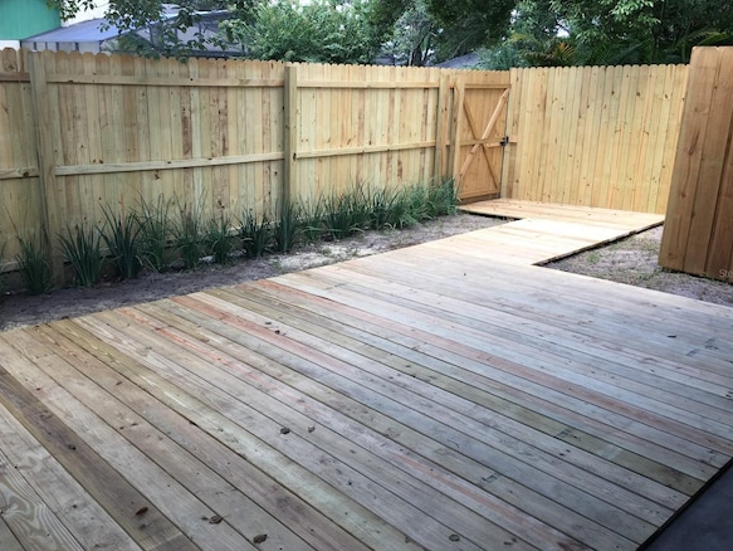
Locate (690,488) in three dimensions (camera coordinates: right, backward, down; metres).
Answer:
(1.18, -2.45, 0.78)

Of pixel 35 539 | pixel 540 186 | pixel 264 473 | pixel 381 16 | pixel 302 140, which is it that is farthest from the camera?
pixel 381 16

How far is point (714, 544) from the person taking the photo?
218 centimetres

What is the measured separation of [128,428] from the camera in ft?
9.16

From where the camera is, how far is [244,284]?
16.5 ft

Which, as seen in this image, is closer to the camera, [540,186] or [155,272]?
[155,272]

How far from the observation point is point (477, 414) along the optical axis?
298cm

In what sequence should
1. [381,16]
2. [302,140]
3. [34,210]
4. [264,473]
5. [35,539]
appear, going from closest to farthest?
[35,539] → [264,473] → [34,210] → [302,140] → [381,16]

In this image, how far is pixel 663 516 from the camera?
2.28 metres

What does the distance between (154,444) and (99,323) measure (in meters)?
1.66

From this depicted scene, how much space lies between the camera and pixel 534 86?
8934 mm

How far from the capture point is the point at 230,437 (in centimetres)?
274

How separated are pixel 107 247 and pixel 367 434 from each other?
337 centimetres

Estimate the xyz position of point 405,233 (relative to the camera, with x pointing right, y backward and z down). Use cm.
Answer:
(42, -727, -46)

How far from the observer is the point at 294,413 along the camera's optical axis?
296 centimetres

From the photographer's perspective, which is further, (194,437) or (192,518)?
(194,437)

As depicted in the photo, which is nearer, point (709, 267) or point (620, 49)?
point (709, 267)

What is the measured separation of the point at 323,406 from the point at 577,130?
269 inches

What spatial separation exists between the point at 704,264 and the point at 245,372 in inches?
157

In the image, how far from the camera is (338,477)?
2.47 metres

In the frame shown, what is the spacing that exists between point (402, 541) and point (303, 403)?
3.47 ft

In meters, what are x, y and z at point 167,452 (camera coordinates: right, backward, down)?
(-0.77, -2.61, 0.69)

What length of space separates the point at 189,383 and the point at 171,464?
750 millimetres
